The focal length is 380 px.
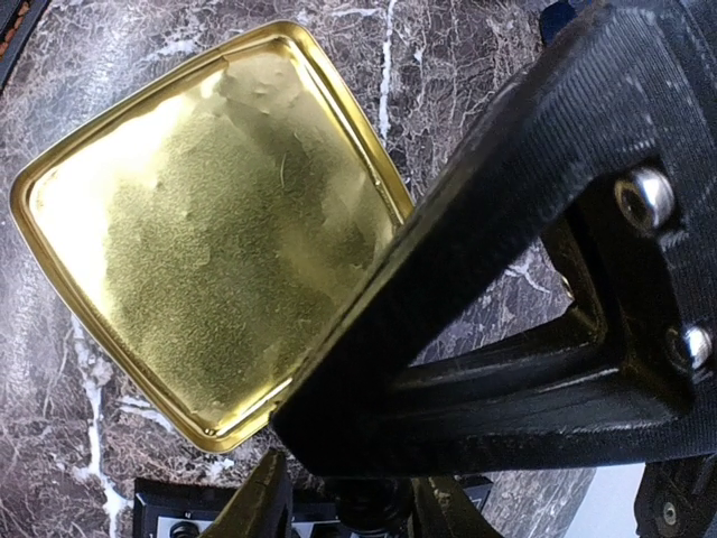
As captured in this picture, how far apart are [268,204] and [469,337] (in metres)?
0.171

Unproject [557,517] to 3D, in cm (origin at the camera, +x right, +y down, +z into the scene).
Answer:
(28.5, 33.7, 39.5)

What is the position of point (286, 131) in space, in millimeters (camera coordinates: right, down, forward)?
(-33, -73, 192)

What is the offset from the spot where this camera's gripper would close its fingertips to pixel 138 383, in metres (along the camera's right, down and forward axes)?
(-0.100, 0.002, 0.066)

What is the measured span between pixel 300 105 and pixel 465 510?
19.5cm

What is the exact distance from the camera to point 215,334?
0.610 ft

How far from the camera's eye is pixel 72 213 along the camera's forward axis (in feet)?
0.488

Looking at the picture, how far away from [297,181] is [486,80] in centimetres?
17.4

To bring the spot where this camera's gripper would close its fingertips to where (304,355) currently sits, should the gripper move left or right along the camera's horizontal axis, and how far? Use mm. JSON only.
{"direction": "left", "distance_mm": 25}

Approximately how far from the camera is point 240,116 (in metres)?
0.181

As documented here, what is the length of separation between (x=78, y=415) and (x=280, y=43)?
0.743ft

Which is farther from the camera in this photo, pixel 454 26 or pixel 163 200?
pixel 454 26

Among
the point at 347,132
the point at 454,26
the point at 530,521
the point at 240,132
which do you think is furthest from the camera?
the point at 530,521

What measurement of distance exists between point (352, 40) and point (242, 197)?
118mm

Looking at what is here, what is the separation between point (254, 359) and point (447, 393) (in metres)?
0.153

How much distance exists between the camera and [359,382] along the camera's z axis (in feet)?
0.172

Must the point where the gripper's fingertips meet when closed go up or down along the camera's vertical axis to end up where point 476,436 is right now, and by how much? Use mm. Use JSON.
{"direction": "up", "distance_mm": 28}

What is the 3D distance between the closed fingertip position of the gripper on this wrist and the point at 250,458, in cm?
13.6

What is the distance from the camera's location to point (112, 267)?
160 millimetres

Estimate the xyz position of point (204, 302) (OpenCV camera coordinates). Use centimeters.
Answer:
(-7.2, 1.6, 18.2)

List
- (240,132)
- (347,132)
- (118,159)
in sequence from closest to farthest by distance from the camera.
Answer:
(118,159) → (240,132) → (347,132)

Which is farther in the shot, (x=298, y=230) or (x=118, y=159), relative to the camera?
(x=298, y=230)

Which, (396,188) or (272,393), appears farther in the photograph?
(396,188)

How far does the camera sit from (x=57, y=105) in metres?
0.139

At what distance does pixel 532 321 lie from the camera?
11.82 inches

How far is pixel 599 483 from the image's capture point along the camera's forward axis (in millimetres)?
436

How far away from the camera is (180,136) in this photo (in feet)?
0.553
